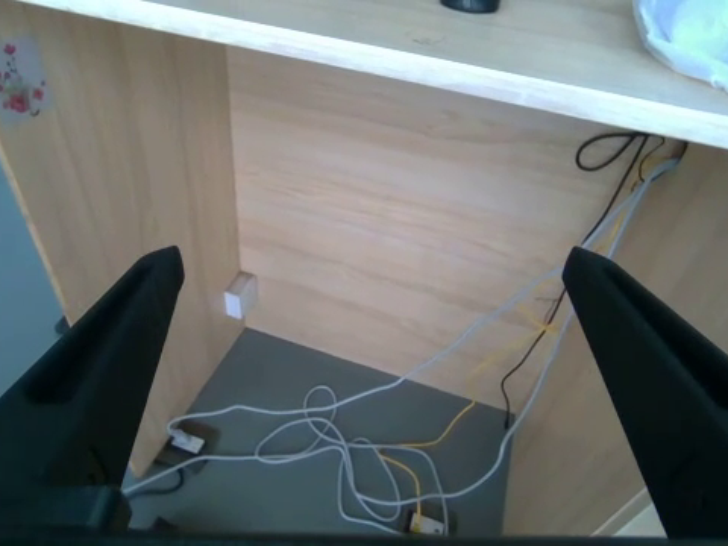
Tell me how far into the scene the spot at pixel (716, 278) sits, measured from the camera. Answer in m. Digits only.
0.551
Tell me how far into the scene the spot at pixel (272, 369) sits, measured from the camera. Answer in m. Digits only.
1.263
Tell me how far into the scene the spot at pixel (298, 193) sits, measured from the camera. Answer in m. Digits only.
1.024
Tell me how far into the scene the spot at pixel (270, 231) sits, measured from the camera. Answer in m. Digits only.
1.111
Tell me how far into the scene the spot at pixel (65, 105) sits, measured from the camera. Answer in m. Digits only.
0.581
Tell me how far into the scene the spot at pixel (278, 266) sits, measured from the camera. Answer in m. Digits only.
1.170
